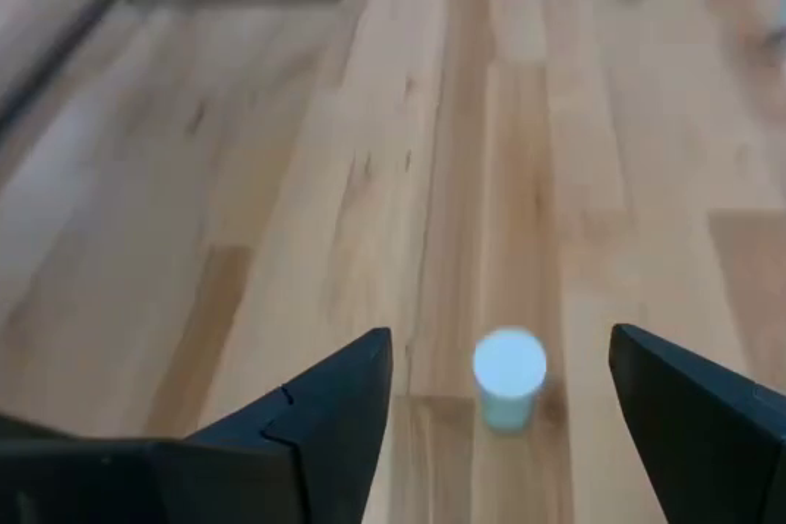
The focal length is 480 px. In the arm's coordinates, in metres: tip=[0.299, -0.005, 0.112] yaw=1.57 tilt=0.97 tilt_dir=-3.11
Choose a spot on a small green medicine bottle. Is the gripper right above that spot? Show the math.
Small green medicine bottle: at (510, 381)
Where the gripper would land: (492, 466)
Offset right in the image ≈ 0.006 m
Offset up in the image ≈ 0.015 m
Image right, in the arm's axes = (cos(yaw), sin(yaw)) = (cos(1.57), sin(1.57)) = (0.001, 1.000)
Image up, in the arm's axes = (-sin(yaw), cos(yaw)) = (-1.000, 0.001)
Move = offset right * image right + offset up * image up = 0.006 * (0.001, 1.000) + 0.015 * (-1.000, 0.001) = (-0.015, 0.006) m
Goal = tip + move = (0.299, -0.005) + (-0.015, 0.006) = (0.284, 0.001) m
Distance to move = sqrt((-0.015)^2 + 0.006^2) = 0.016 m
Lined up (within 0.02 m)? 0.016 < 0.02, so yes
